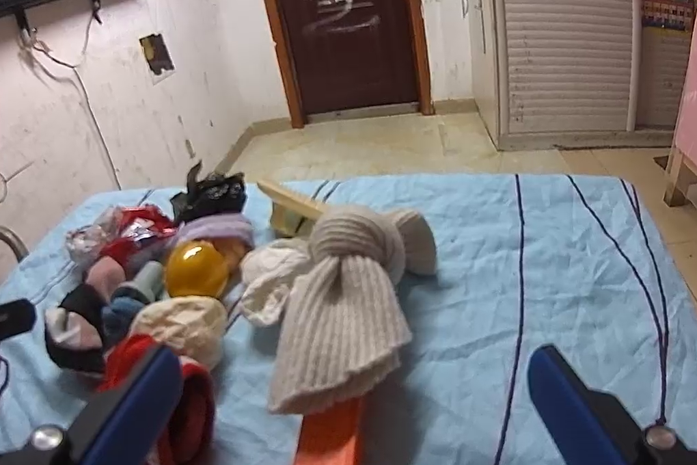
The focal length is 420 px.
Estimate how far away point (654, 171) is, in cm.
162.2
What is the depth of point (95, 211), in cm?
41.2
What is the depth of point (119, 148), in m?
1.393
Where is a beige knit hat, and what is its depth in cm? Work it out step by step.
Location: (345, 327)
Endpoints: (290, 293), (410, 336)
Size in pixels = √((410 − 290)² + (336 − 293)²) = 127 px
True size ≈ 5.8 cm
Distance = focal length × true size / size in pixels = 420 × 5.8 / 127 = 19.2 cm
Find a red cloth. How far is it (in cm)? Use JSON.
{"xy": [182, 450], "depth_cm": 15.5}
